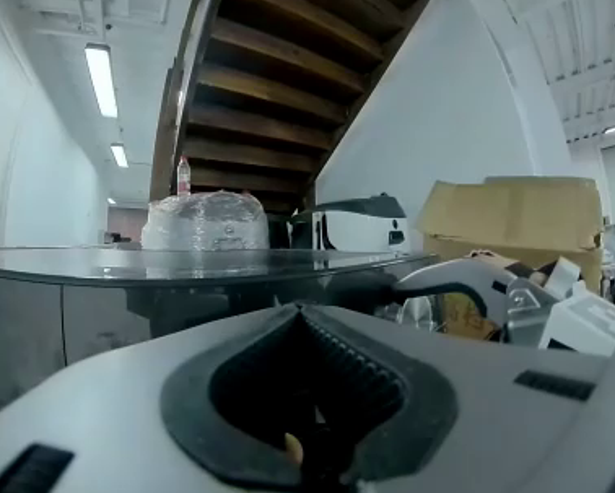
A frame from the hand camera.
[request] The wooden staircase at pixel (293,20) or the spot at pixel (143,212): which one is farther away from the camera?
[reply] the spot at pixel (143,212)
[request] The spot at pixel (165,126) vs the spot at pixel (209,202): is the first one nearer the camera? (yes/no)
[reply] no
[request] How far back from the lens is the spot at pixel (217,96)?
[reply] approximately 128.9 cm
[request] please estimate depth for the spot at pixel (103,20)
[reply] approximately 84.5 cm
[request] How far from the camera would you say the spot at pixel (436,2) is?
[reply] approximately 103.9 cm
